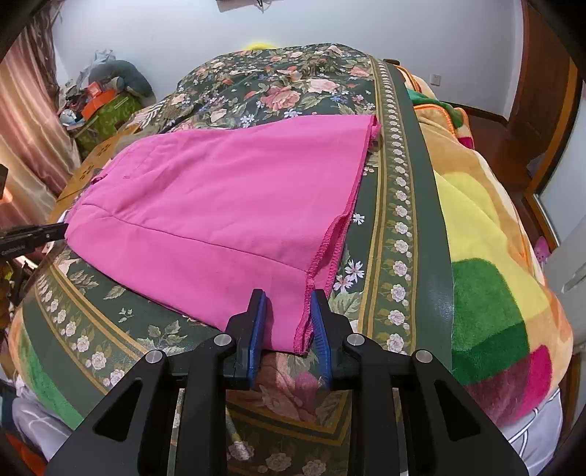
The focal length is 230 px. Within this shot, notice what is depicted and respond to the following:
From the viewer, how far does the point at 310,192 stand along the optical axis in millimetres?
173

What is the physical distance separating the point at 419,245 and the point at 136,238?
0.21 m

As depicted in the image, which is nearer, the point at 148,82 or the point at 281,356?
the point at 281,356

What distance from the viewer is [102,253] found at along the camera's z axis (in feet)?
0.45

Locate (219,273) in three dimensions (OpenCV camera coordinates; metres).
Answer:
(-0.039, 0.018, 0.127)

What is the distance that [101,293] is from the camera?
115 millimetres

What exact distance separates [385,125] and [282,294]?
0.27 meters

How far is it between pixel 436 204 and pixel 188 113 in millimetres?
430

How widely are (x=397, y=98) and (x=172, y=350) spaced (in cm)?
43.3

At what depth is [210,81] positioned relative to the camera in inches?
21.75

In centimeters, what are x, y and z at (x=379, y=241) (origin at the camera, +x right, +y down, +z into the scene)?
(6.8, -0.1, 15.5)

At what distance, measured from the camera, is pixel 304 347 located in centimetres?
10.0

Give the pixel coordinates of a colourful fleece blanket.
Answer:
(487, 238)

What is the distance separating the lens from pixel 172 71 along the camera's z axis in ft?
3.76

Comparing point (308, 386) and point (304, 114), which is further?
point (304, 114)

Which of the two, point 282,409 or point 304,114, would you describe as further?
point 304,114

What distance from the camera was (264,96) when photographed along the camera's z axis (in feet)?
1.04

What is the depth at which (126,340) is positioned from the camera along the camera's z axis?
94 mm
